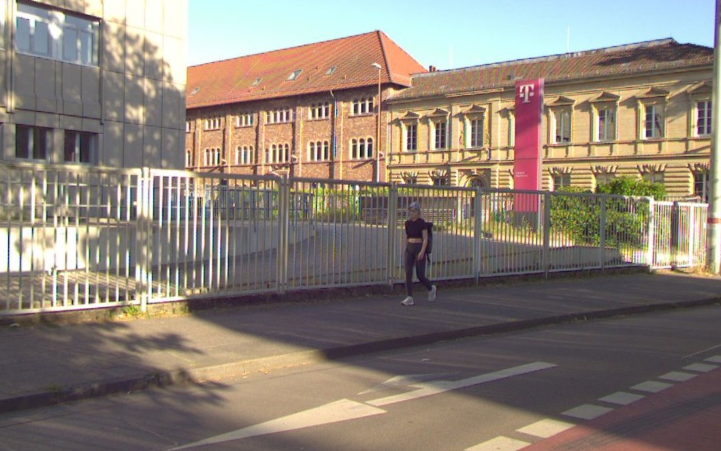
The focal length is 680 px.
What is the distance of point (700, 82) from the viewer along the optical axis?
140 ft

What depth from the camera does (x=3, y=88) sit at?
26657 millimetres

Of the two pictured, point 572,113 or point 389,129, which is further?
point 389,129

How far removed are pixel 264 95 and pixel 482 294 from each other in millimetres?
51983

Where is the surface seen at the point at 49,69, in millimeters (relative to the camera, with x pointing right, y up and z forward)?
(-13872, 6703, 28520)

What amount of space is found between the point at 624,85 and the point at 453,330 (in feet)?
132

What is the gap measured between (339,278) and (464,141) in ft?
133

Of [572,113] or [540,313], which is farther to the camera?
[572,113]

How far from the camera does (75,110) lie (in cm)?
2947

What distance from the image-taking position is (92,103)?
30.2 meters

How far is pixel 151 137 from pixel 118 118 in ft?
6.97

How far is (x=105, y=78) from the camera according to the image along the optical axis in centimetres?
3083

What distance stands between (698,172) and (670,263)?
85.4 feet

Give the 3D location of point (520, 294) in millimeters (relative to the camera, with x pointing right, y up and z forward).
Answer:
(2877, -1219, 12952)

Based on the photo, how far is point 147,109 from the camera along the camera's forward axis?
32904 millimetres

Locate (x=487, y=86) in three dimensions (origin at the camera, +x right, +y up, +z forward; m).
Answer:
(8.90, 9.62, 49.90)

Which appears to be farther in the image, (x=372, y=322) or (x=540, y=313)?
(x=540, y=313)

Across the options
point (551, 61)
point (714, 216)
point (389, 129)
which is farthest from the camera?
point (389, 129)

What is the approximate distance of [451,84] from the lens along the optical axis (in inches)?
2075

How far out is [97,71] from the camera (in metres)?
30.5

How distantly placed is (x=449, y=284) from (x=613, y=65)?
37.0 m

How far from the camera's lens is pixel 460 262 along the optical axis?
14.6 metres

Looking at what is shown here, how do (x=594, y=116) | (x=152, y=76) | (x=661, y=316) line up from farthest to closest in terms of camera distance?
(x=594, y=116)
(x=152, y=76)
(x=661, y=316)
